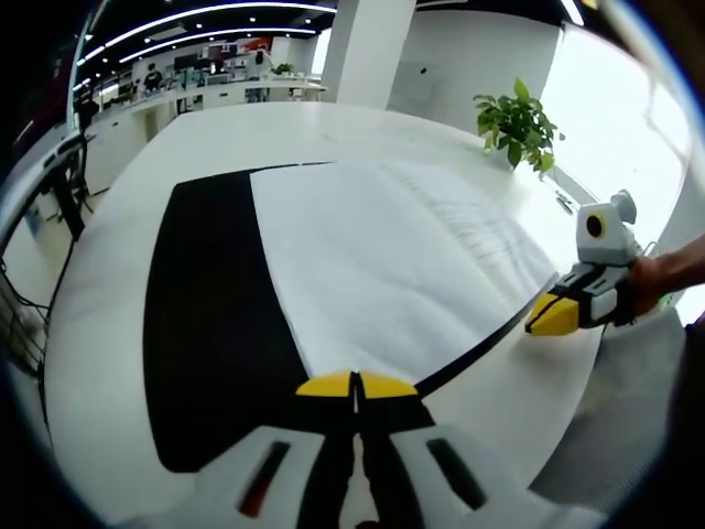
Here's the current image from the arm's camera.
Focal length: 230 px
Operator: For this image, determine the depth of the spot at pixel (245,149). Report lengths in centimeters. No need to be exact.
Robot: 33 centimeters from the camera.
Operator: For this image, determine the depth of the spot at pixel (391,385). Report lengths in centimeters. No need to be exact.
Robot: 9 centimeters from the camera.
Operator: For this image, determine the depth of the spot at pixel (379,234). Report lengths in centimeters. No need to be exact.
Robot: 22 centimeters from the camera.
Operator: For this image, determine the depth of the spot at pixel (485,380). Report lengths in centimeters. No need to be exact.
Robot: 14 centimeters from the camera.
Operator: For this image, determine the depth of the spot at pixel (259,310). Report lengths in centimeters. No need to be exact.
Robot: 15 centimeters from the camera.
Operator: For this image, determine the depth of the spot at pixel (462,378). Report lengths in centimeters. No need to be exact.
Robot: 14 centimeters from the camera.
